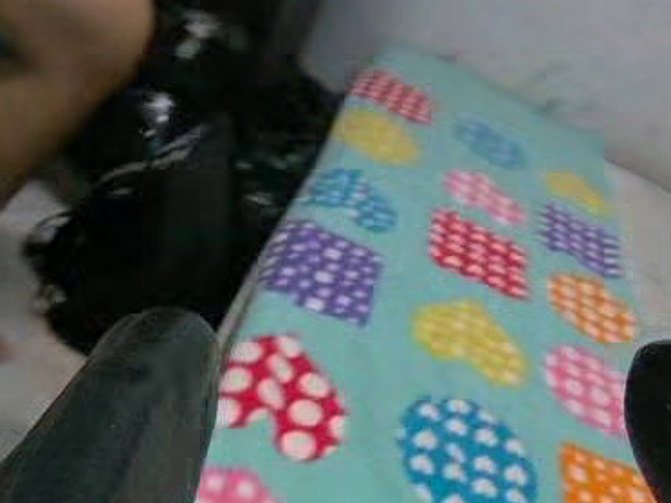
For this image, determine the depth of the point at (269,62). I need it in m. 1.053
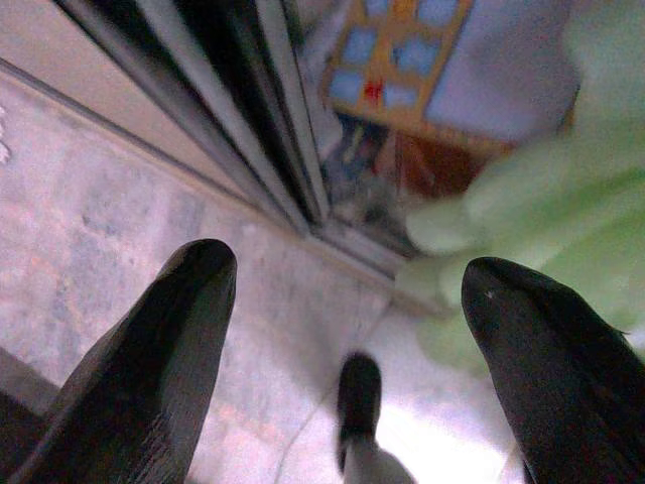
For this image, determine the depth of the pale floor at pixel (121,232). I need it in m. 0.752
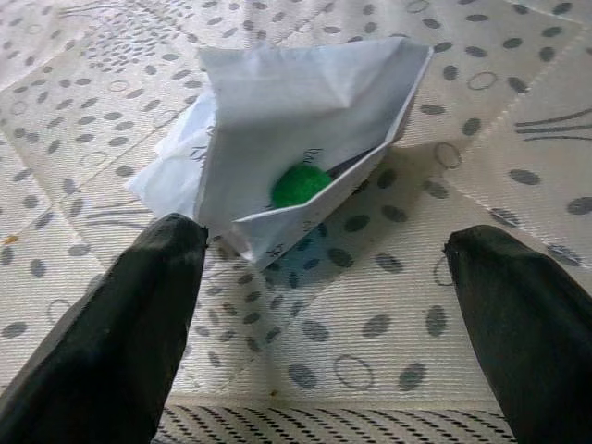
For this image, determine the depth of the crumpled white paper at pixel (288,140). I need it in m. 0.111
